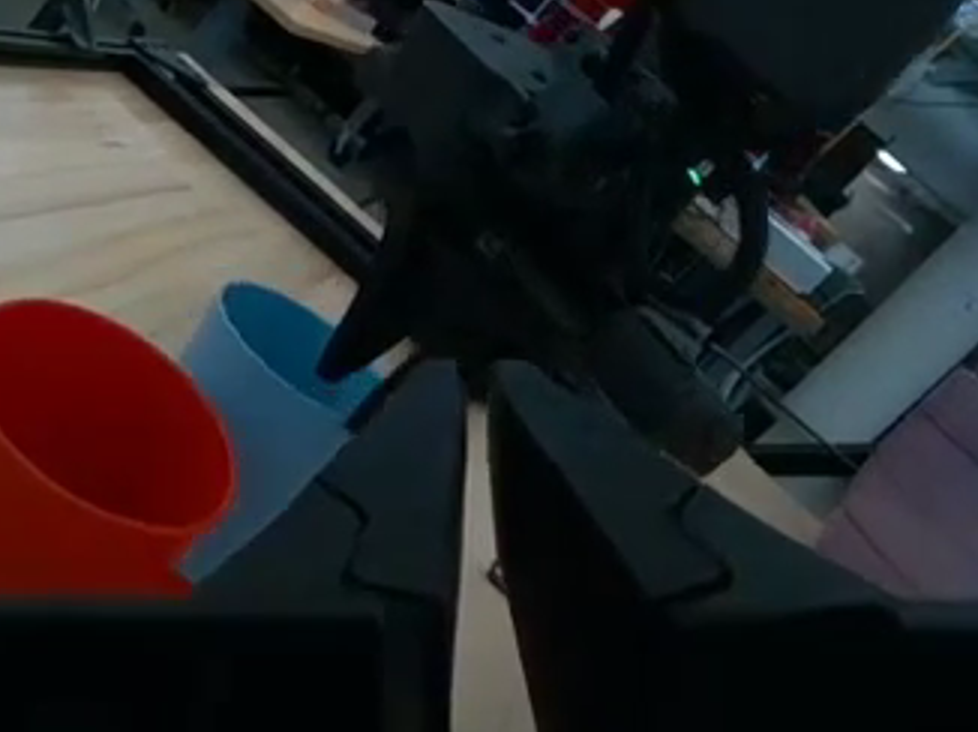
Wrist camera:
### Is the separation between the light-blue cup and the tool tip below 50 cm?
Yes.

